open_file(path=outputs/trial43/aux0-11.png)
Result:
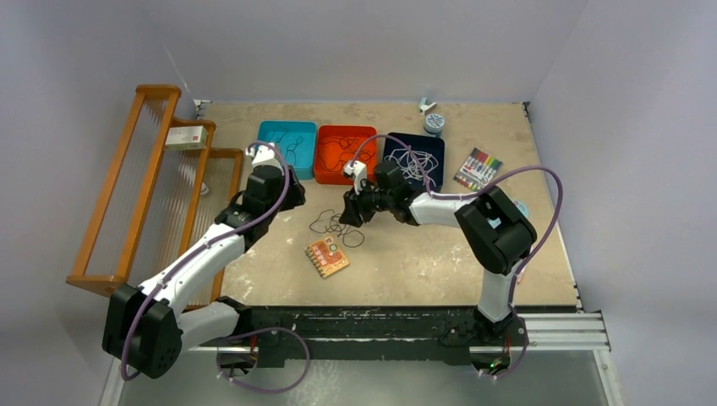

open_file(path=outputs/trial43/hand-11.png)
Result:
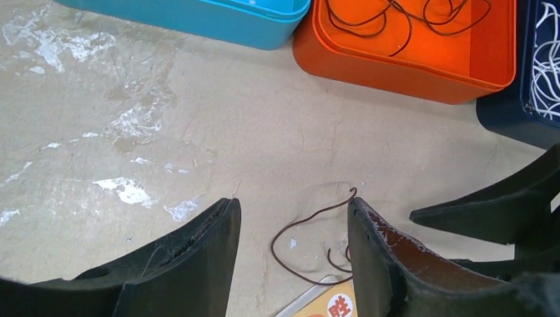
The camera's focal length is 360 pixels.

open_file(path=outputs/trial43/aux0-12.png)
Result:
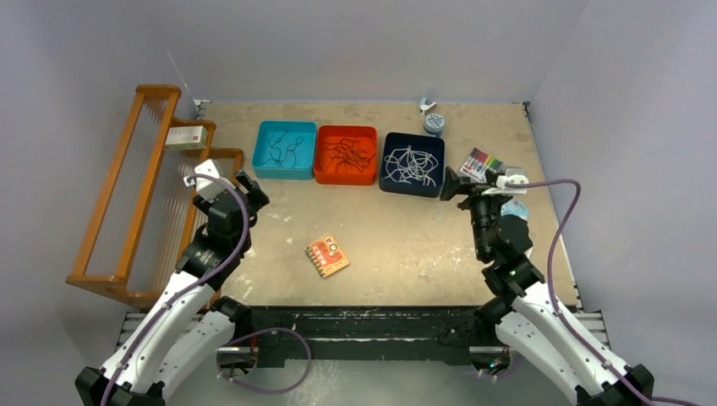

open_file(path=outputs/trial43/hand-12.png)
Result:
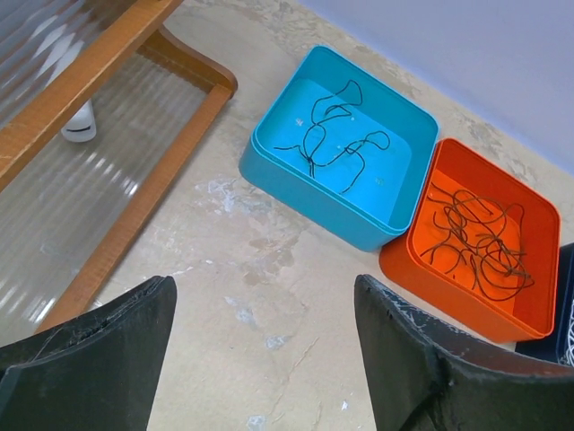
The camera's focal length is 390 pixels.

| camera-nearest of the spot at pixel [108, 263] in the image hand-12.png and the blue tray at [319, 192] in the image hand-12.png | the spot at pixel [108, 263] in the image hand-12.png |
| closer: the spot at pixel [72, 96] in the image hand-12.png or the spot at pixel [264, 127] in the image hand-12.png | the spot at pixel [72, 96] in the image hand-12.png |
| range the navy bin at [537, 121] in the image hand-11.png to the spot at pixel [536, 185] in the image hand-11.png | 13 cm |
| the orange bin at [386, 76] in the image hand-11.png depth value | 29 cm |
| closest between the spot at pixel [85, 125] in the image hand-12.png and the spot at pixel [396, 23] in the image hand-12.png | the spot at pixel [85, 125] in the image hand-12.png |
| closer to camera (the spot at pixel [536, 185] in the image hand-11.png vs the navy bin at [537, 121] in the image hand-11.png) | the spot at pixel [536, 185] in the image hand-11.png |
